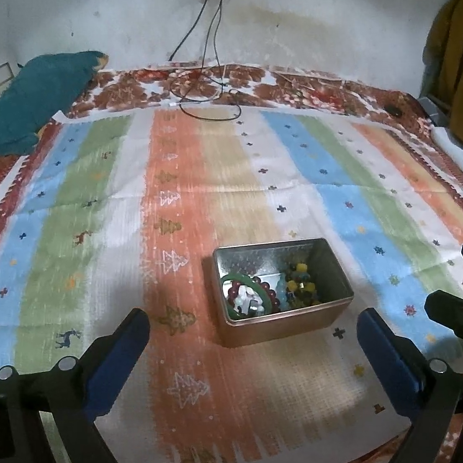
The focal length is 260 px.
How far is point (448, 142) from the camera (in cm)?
84.2
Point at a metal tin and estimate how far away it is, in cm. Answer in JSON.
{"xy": [256, 259], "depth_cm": 30.8}
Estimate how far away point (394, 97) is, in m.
0.982
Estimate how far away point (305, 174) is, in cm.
51.7
